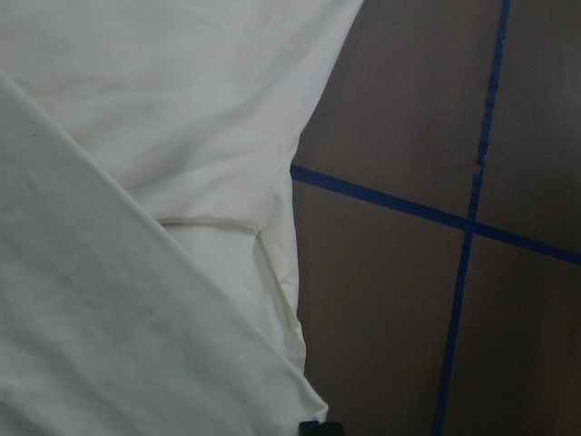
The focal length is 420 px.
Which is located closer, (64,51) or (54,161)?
(54,161)

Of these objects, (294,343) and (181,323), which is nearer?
(181,323)

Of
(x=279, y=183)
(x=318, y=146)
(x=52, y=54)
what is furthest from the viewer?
(x=318, y=146)

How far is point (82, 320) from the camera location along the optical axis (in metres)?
0.21

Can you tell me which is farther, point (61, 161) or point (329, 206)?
point (329, 206)

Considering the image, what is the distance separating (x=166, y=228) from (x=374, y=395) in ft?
0.64

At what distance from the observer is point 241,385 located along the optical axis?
0.21m

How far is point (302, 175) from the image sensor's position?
291mm

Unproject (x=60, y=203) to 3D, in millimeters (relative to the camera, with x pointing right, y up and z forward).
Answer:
(-110, 8, 202)

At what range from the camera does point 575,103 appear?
42.4 cm

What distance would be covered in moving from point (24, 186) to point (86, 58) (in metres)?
0.08

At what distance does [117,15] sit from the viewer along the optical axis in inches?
9.39

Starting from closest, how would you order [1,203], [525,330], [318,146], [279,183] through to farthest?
[1,203] → [279,183] → [318,146] → [525,330]

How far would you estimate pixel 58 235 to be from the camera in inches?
8.00

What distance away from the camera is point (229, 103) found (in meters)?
0.26

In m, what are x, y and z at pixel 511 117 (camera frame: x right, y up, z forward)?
(0.201, 0.094, 0.383)

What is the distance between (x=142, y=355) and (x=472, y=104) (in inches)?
12.69

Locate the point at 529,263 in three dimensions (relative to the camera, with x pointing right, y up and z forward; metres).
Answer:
(0.221, -0.040, 0.390)

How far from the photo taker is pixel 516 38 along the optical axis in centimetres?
38.9

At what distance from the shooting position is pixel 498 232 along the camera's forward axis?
373mm

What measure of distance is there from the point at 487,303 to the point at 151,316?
0.29 metres

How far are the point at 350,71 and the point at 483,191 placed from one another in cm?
15.9

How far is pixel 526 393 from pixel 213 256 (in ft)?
1.06
